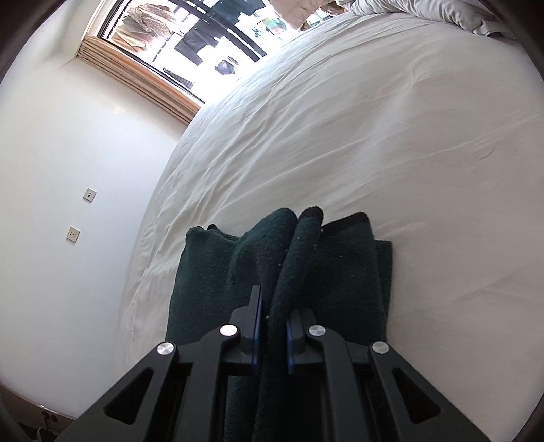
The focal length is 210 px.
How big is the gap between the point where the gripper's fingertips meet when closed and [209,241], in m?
0.128

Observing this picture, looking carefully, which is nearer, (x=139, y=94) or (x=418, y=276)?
(x=418, y=276)

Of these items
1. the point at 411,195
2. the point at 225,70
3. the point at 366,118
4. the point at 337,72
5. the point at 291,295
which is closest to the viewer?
the point at 291,295

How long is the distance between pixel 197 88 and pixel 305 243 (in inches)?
116.78

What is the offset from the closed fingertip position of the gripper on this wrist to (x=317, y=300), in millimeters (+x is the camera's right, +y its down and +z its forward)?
(28, 5, 2)

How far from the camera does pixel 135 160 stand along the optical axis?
124.0 cm

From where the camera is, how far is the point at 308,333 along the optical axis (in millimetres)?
78

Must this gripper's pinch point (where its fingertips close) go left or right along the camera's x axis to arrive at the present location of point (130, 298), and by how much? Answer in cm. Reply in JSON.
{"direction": "left", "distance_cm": 41.8}

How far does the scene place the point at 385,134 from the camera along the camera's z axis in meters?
0.176

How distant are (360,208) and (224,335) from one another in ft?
0.470

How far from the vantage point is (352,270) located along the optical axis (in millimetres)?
128

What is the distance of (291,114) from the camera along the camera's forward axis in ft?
1.007

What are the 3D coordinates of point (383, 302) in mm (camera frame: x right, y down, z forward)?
(69, 41, 112)

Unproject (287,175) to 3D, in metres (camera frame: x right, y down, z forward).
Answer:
(0.018, -0.073, 0.244)

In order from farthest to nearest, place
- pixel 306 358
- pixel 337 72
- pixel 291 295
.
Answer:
pixel 337 72 > pixel 291 295 > pixel 306 358

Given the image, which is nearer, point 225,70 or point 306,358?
point 306,358

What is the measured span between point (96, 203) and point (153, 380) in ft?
4.666

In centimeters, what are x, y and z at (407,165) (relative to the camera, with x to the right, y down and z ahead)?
(11.9, -6.3, 14.9)

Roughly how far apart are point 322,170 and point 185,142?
2.638ft

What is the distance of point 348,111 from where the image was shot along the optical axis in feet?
0.742

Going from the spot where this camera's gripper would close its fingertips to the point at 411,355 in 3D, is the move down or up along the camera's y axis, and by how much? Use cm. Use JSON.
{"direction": "down", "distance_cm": 3.9}

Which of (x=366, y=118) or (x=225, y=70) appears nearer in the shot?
(x=366, y=118)

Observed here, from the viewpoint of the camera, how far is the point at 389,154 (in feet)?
0.542

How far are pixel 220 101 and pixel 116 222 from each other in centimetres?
95.0

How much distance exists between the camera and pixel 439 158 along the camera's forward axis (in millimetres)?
128

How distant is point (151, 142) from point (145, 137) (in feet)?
0.260

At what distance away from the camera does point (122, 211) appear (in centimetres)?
110.3
